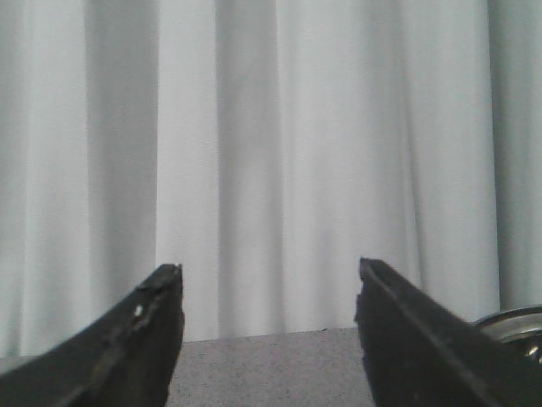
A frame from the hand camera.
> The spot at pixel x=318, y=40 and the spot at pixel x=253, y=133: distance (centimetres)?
15.0 centimetres
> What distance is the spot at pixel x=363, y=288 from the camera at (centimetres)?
10.7 centimetres
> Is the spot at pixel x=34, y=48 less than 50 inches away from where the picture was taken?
yes
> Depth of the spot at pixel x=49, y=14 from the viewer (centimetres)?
56.6 centimetres
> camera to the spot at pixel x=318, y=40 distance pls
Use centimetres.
59.6 centimetres
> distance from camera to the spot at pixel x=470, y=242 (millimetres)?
652 millimetres
